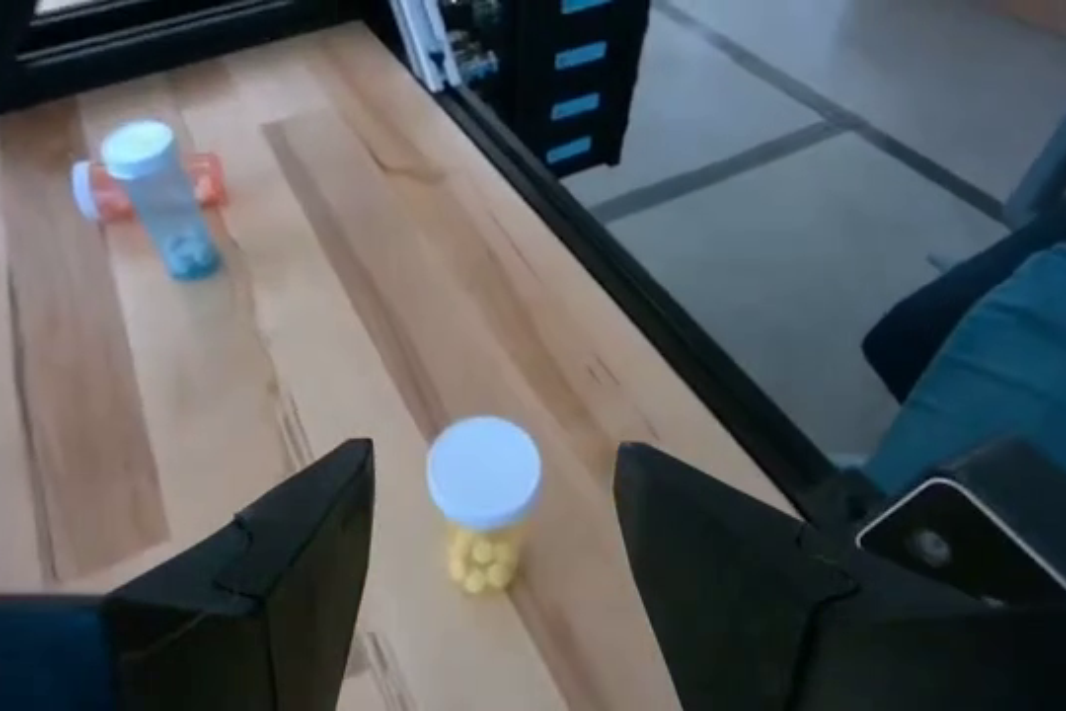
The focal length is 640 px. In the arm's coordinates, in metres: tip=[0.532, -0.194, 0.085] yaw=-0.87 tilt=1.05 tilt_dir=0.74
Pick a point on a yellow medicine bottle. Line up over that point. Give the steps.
Yellow medicine bottle: pixel (484, 524)
Where the gripper would land: (505, 642)
Gap right in the picture ≈ -0.005 m
Gap up in the picture ≈ 0.008 m
Picture right, in the arm's axes = (cos(yaw), sin(yaw)) = (cos(-0.87), sin(-0.87)) = (0.645, -0.764)
Picture up, in the arm's axes = (-sin(yaw), cos(yaw)) = (0.764, 0.645)
Move = gap right × picture right + gap up × picture up = -0.005 × (0.645, -0.764) + 0.008 × (0.764, 0.645) = (0.003, 0.009) m
Target = tip + move = (0.532, -0.194) + (0.003, 0.009) = (0.535, -0.185) m
Distance to move = √(0.003² + 0.009²) = 0.009 m
Lined up already (within 0.02 m)? 0.009 < 0.02, so yes
